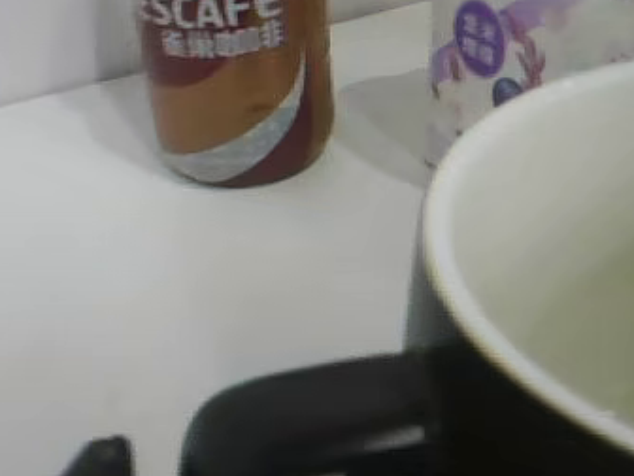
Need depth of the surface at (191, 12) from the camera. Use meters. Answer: I'd estimate 0.245m.
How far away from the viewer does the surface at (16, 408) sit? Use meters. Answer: It's roughly 0.203m from the lens.
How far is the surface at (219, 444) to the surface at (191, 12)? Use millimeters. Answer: Around 164mm.
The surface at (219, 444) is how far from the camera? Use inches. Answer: The camera is 4.1in from the surface at (219, 444).
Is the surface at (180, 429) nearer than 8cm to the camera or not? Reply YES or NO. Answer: NO
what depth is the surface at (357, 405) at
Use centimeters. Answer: Looks like 10.6cm.
